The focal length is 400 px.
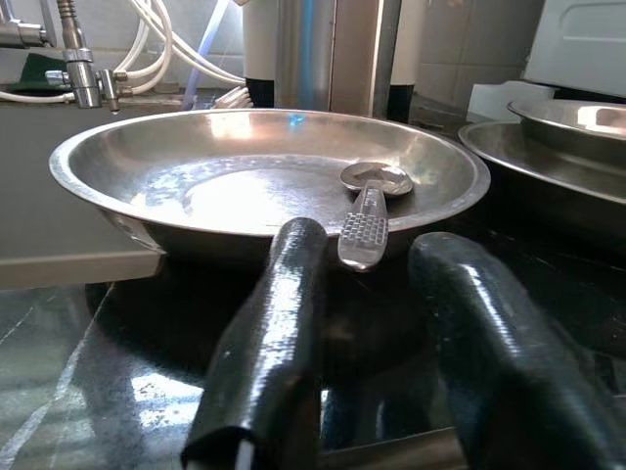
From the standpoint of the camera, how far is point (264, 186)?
223 mm

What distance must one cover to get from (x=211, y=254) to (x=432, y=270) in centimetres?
7.7

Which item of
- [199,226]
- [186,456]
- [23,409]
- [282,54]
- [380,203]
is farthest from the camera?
[282,54]

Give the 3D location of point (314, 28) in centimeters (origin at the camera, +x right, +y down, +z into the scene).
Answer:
(0.2, -16.6, 32.8)

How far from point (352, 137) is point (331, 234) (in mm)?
160

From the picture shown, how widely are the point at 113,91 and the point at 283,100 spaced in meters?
0.168

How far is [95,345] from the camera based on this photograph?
0.113m

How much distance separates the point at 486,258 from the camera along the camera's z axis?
0.254 feet

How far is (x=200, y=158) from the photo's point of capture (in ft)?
0.800

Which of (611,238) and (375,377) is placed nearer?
(375,377)

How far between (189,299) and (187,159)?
0.419 feet

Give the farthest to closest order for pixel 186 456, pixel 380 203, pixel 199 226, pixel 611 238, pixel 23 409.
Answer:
1. pixel 611 238
2. pixel 380 203
3. pixel 199 226
4. pixel 23 409
5. pixel 186 456

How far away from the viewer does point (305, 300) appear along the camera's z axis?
0.068m

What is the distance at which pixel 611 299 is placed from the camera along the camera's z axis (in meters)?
0.149

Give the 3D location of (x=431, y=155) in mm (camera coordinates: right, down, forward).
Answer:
(69, -41, 226)

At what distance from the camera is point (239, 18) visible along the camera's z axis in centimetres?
50.6

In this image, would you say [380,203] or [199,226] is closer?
[199,226]

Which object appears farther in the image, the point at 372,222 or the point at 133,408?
the point at 372,222

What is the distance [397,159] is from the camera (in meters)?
0.245

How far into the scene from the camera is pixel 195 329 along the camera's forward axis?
122 mm

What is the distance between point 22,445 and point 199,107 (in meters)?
0.404

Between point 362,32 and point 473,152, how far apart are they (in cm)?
17.7

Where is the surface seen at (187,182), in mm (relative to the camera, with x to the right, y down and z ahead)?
(-70, -25, 220)
